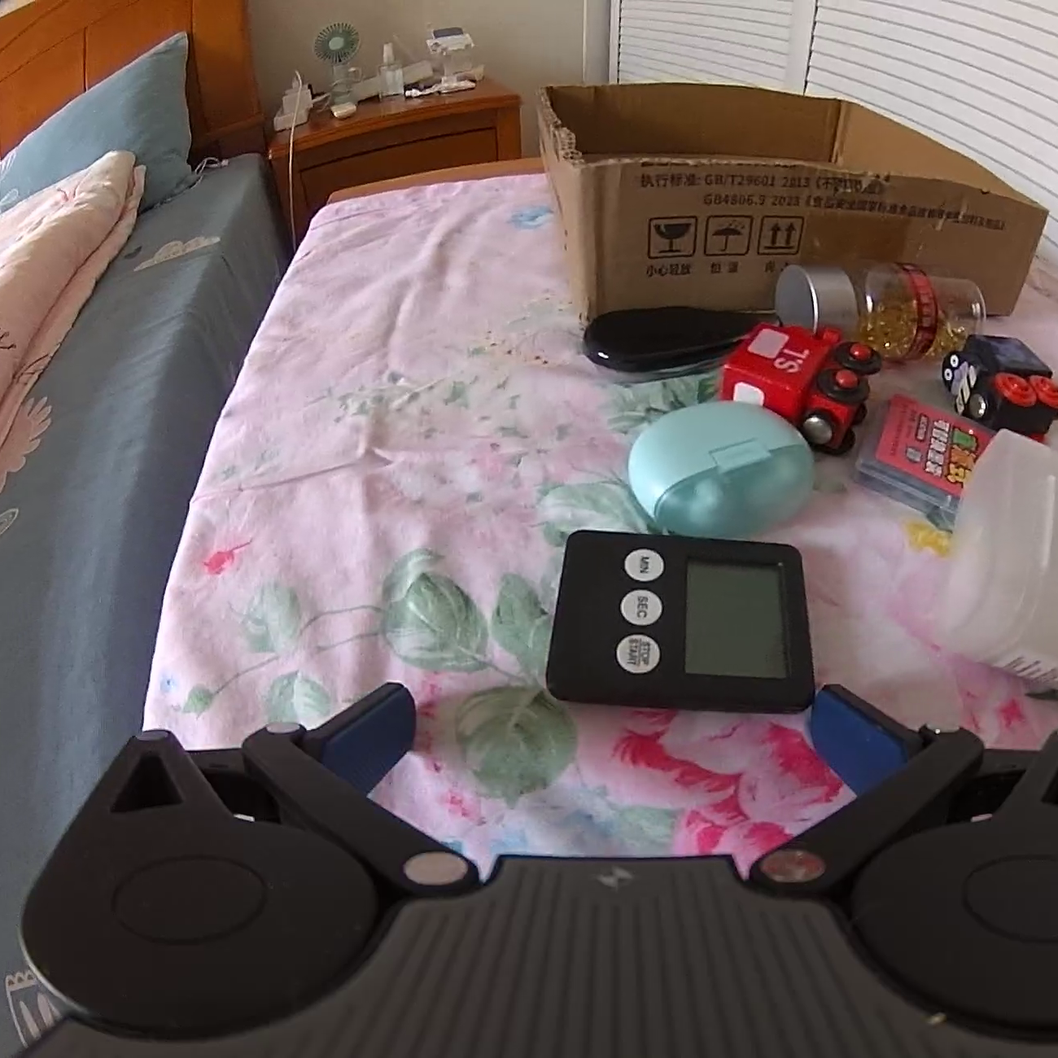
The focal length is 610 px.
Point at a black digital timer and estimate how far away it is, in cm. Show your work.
Pixel: (679, 623)
Edge pixels: (554, 615), (809, 631)
Size in pixels = √((809 − 554)² + (631 − 615)²) = 256 px
Actual size ≈ 6.8 cm
Distance = focal length × actual size ÷ size in pixels = 610 × 6.8 ÷ 256 = 16.2 cm
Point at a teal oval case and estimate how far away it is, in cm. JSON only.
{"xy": [719, 469], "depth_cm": 17.4}
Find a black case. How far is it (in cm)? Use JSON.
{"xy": [662, 334], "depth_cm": 23.2}
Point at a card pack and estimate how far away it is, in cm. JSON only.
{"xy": [923, 456], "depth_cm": 19.5}
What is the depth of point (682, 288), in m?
0.242
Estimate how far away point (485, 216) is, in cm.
33.8
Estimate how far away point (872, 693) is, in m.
0.152
